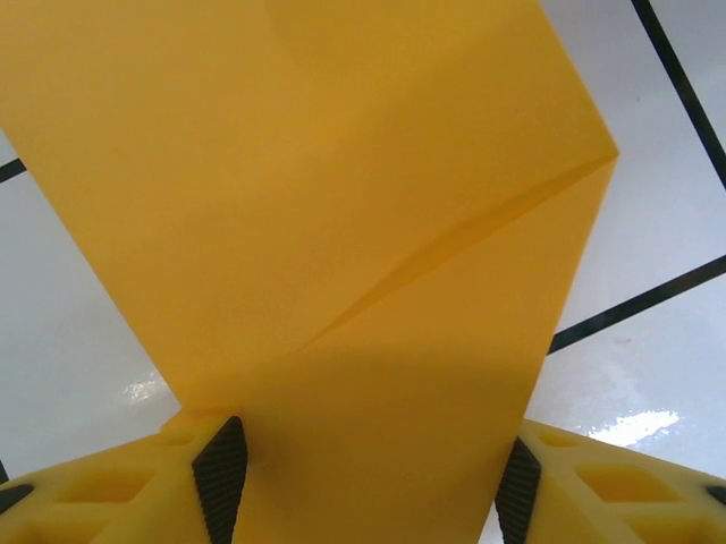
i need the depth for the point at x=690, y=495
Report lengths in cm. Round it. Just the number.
6

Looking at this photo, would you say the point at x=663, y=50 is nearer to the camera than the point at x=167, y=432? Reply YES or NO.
NO

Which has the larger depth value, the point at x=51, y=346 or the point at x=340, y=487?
point at x=51, y=346

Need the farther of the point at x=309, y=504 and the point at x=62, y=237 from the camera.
point at x=62, y=237

